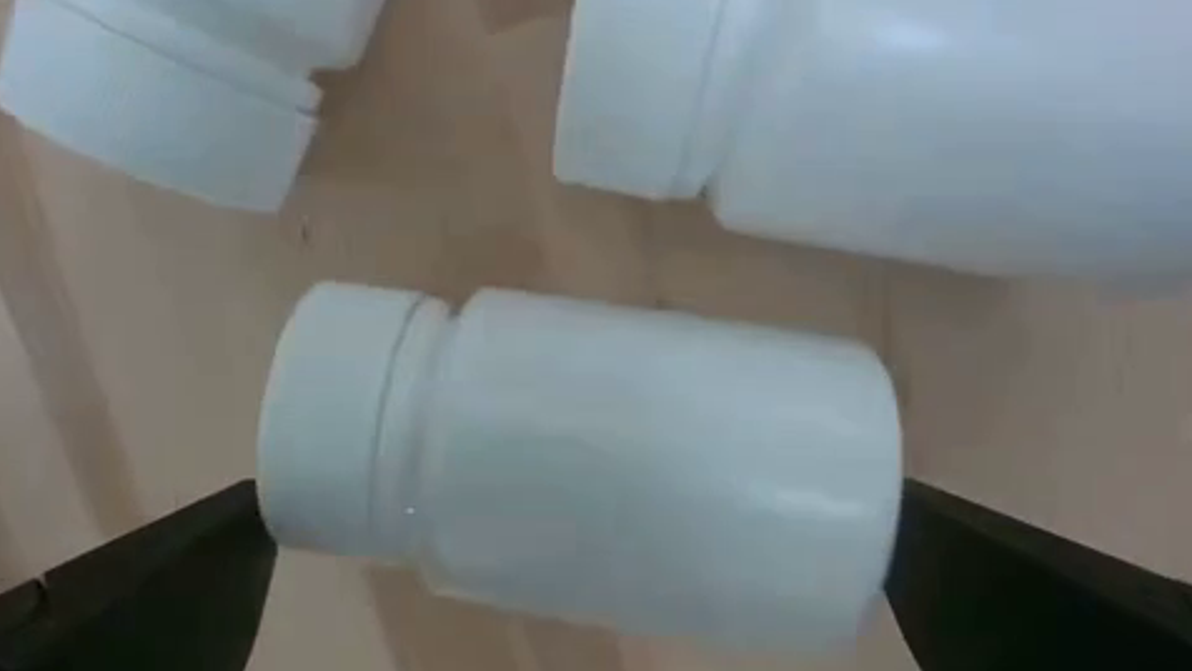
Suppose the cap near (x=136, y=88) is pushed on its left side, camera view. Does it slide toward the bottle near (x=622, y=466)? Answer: yes
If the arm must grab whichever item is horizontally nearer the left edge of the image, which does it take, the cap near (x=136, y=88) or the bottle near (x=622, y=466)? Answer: the cap
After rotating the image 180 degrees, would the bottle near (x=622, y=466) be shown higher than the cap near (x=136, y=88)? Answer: yes
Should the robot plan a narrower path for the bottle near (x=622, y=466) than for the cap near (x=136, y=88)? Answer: no
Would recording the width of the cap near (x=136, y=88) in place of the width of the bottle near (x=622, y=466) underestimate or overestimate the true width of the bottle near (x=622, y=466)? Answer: underestimate
